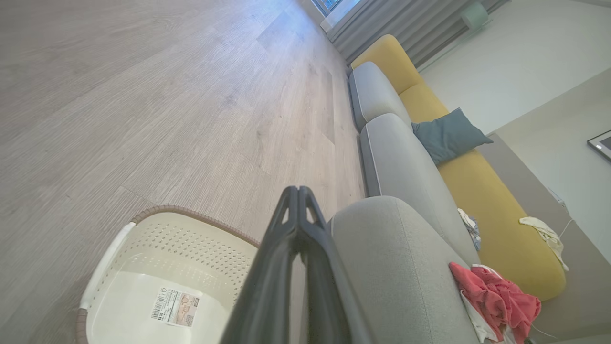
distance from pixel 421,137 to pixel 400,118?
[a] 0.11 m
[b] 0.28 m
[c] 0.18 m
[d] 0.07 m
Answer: b
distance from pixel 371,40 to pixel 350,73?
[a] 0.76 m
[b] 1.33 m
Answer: a
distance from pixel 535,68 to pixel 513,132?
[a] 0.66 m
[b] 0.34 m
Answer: a
